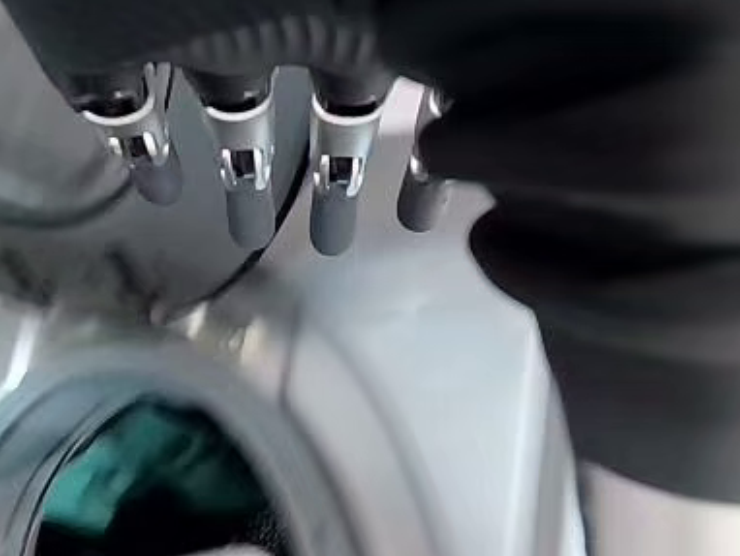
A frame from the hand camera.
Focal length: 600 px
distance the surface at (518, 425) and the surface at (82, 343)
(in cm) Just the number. 27.1
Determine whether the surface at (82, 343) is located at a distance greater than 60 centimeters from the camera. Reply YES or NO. NO.
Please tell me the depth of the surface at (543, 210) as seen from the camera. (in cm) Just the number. 6.8
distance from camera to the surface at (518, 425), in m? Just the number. 0.257
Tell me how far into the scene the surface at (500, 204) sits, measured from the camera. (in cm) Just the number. 7.5
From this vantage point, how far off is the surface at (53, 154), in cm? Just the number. 25.9
